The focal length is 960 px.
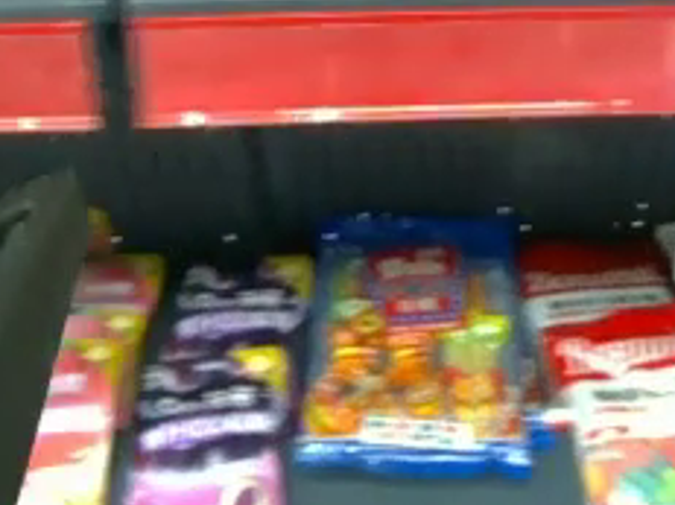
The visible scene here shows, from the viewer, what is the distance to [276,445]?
2.250 ft

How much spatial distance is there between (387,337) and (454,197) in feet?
0.50

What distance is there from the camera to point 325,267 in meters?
0.77

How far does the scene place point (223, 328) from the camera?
755 mm

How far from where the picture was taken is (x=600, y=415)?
67.1 centimetres

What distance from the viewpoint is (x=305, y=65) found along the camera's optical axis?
351 millimetres

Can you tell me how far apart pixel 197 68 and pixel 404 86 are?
7.6cm

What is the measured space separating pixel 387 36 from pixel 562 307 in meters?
0.45

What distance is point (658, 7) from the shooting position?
341mm

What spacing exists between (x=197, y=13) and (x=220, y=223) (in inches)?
18.68

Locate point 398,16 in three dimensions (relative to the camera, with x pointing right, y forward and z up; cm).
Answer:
(2.3, 34.4, 8.5)

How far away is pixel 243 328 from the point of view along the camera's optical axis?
752 mm

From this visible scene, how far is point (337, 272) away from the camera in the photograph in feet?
2.50

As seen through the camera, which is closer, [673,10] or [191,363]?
[673,10]

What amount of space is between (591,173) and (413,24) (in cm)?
47.9

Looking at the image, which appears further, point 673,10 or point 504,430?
point 504,430

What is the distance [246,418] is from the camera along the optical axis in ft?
2.28

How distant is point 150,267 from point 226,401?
0.15 meters

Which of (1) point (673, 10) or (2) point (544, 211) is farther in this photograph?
(2) point (544, 211)

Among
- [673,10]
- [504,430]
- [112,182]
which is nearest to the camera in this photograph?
[673,10]

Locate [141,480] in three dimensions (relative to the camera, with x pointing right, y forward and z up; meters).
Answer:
(-0.133, 0.668, -0.157)

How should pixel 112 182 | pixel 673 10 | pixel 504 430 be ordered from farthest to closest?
pixel 112 182 → pixel 504 430 → pixel 673 10

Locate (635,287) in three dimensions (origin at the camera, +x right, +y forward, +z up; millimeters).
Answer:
(237, 749, -28)
